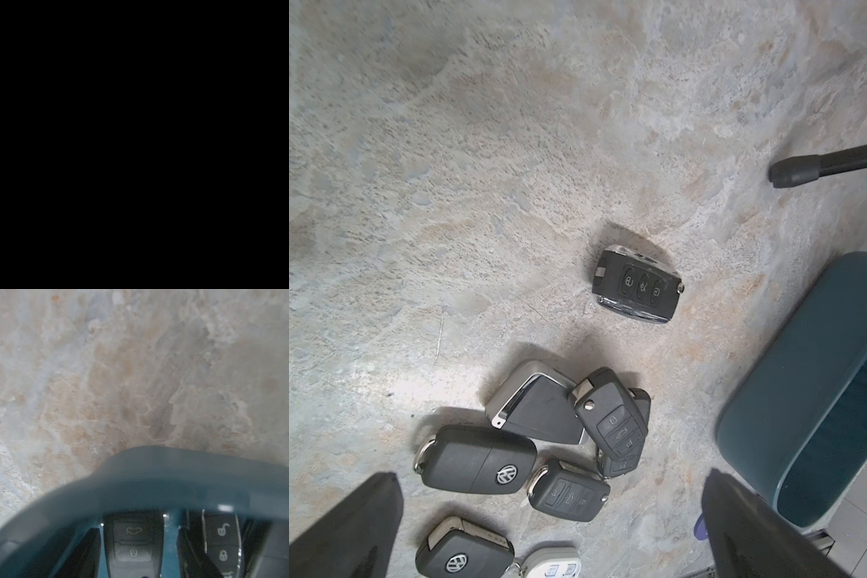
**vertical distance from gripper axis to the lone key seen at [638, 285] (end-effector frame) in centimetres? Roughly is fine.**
Estimate: 1 cm up.

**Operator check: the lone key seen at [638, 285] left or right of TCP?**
Right, that's it.

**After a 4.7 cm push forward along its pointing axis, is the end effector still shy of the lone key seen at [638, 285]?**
yes

